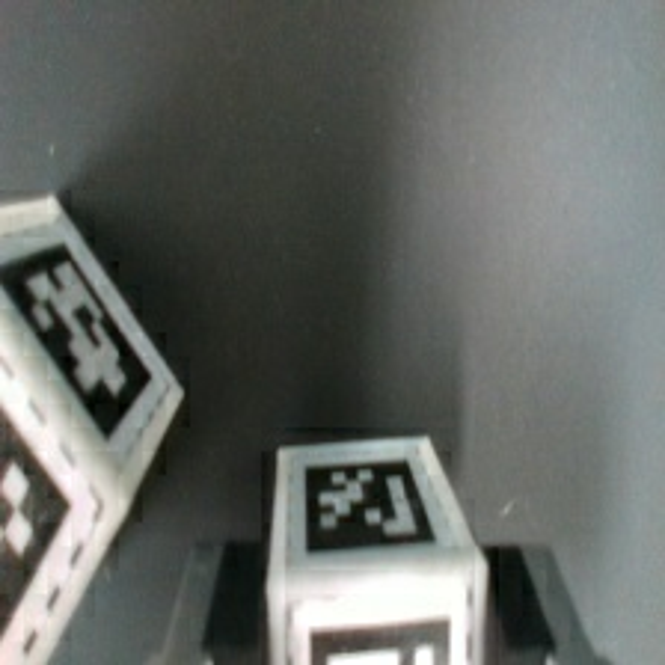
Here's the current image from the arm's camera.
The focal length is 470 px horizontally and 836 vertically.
Judge whether the spot at pixel (434,167) lies more than 5 centimeters away from the camera. Yes.
Judge whether the spot at pixel (244,43) lies more than 7 centimeters away from the camera. Yes.
Judge whether the spot at pixel (46,230) lies more than 20 centimeters away from the camera. No.
